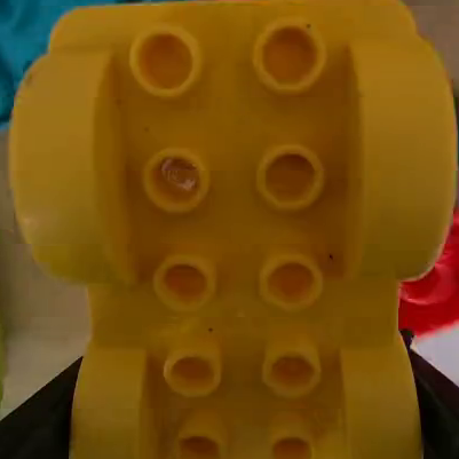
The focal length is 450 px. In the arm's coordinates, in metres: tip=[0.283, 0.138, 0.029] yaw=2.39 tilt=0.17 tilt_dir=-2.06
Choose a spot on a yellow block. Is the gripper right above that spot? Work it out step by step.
Yellow block: pixel (234, 220)
Going straight down, the gripper lands at: (245, 373)
Error right in the image ~ -0.001 m
Error up in the image ~ 0.039 m
Image right, in the arm's axes = (cos(yaw), sin(yaw)) = (cos(2.39), sin(2.39)) = (-0.731, 0.683)
Image up, in the arm's axes = (-sin(yaw), cos(yaw)) = (-0.683, -0.731)
Move = error right * image right + error up * image up = -0.001 * (-0.731, 0.683) + 0.039 * (-0.683, -0.731) = (-0.026, -0.029) m
Goal = tip + move = (0.283, 0.138) + (-0.026, -0.029) = (0.257, 0.109) m
Length of the move = sqrt((-0.026)**2 + (-0.029)**2) = 0.039 m
Lined up (within 0.02 m)? 0.039 >= 0.02, so no
